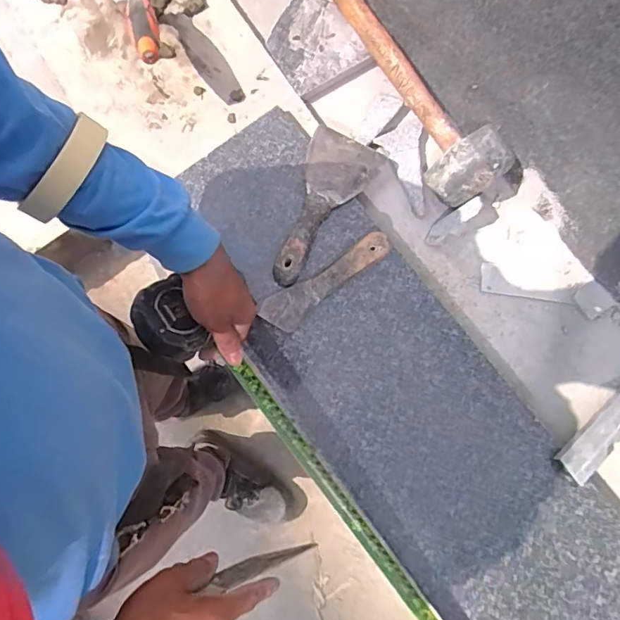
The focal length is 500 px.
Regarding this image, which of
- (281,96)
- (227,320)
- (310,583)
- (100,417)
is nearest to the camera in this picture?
(100,417)

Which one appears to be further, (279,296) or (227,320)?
(279,296)

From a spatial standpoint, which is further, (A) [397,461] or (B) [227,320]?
(A) [397,461]

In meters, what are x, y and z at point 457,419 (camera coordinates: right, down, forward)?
(0.164, 0.119, 0.577)

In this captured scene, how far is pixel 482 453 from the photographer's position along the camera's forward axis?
22.60 inches

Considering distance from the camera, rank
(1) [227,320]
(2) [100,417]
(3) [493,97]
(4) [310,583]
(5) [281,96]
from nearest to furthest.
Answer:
(2) [100,417], (1) [227,320], (3) [493,97], (5) [281,96], (4) [310,583]

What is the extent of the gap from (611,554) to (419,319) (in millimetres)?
320

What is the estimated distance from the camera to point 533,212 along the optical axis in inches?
25.35

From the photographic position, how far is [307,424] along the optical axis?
576 mm

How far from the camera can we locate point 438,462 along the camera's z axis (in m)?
0.57

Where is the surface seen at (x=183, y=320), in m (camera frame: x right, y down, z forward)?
(-0.125, 0.009, 0.487)

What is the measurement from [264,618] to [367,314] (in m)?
1.05

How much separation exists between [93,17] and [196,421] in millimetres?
955

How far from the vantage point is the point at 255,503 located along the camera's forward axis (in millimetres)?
1240

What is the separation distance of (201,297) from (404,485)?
0.31m

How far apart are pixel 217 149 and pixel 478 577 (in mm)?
568

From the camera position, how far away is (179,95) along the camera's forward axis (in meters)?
0.62

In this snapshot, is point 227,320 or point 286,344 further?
point 286,344

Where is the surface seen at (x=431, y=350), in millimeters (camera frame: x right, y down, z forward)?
(139, 44, 588)

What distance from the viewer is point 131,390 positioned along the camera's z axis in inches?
15.89

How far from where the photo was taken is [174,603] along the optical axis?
1.366 ft

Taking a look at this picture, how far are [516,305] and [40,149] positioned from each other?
0.55 metres

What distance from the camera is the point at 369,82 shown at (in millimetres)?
653
